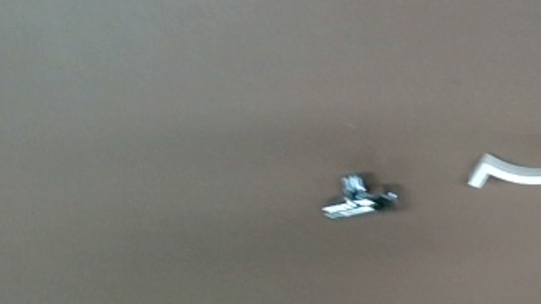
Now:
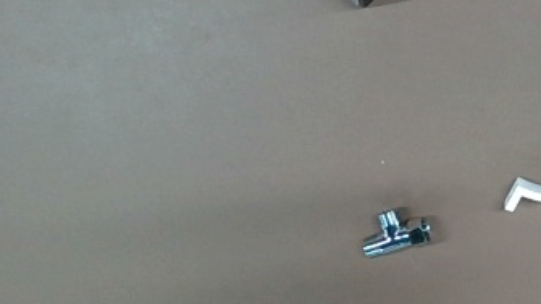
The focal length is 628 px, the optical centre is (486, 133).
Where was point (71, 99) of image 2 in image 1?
[36, 32]
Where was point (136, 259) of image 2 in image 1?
[96, 200]
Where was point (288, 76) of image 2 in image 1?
[261, 29]
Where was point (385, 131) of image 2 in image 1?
[356, 95]
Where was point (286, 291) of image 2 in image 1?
[246, 245]
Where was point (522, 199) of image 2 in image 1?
[488, 176]
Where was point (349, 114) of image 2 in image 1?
[321, 73]
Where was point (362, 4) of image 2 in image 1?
out of view
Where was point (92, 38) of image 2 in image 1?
out of view
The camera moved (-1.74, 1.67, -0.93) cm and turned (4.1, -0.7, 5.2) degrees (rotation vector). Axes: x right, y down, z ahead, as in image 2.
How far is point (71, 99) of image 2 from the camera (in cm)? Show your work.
In image 1: (36, 32)
Lens distortion: too large to triangulate
Estimated depth: about 56.7 cm
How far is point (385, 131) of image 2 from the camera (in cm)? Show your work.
In image 1: (356, 95)
Lens distortion: small
With the camera's turn undone = (356, 95) rotated by (-4.1, 0.7, -5.2) degrees = (363, 152)
Shift in x = 363 - 385 = -22 px
Pixels from centre = 363 - 486 = -123 px
Depth = (focal length * move right - pixels from centre * move ahead) / shift = (628 * (-1.74) - (-123) * (-0.93)) / (-22) = (-1092.72 - 114.39) / (-22) = -1207.11 / (-22) = 54.9 cm
